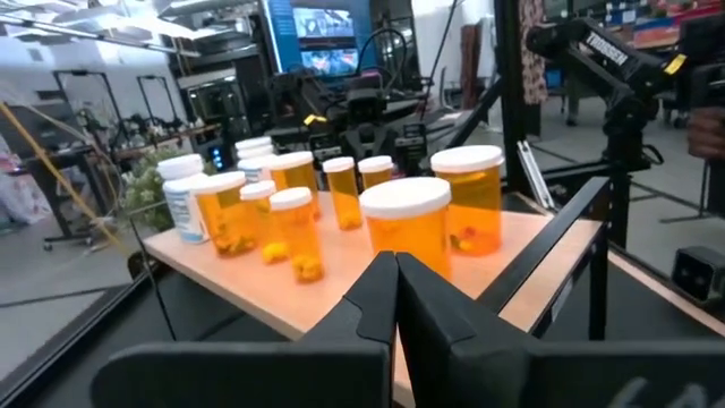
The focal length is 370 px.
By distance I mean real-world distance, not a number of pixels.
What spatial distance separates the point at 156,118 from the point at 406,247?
500.7cm

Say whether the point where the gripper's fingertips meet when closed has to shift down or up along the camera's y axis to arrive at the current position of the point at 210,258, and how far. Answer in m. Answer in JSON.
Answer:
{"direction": "down", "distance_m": 0.026}

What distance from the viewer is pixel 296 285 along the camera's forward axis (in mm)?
250

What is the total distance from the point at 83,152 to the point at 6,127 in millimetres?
643

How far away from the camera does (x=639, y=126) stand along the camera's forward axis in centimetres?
72.1

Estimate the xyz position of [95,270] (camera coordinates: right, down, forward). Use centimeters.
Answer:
(-228.8, 53.2, 307.6)

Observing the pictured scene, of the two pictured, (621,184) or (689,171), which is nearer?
(621,184)

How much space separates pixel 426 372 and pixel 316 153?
0.527 m

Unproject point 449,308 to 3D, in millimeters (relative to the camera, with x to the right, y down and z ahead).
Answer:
(16, 19, 71)

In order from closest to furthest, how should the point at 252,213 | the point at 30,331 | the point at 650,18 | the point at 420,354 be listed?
the point at 420,354
the point at 252,213
the point at 30,331
the point at 650,18

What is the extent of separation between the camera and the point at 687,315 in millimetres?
358

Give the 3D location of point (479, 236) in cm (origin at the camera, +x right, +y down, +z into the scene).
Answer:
(7.5, 1.9, 24.2)

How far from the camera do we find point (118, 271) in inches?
118.24

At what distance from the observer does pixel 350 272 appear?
0.253m

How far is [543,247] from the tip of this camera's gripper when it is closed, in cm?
10.4

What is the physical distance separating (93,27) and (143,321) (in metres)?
5.015

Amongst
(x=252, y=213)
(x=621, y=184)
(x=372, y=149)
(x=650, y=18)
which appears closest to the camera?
(x=252, y=213)

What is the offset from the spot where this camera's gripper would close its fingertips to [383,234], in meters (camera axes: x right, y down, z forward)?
(-0.002, -0.006, 0.066)

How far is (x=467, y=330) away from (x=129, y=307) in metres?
0.664

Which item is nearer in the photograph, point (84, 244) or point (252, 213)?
point (252, 213)

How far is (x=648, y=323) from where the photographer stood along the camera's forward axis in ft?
1.168

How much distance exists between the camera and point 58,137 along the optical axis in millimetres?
3479

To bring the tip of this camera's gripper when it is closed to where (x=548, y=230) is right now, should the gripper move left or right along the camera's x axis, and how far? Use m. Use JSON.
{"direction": "right", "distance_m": 0.087}

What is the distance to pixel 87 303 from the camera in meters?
2.555

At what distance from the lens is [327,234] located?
0.328 meters

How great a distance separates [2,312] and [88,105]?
2262mm
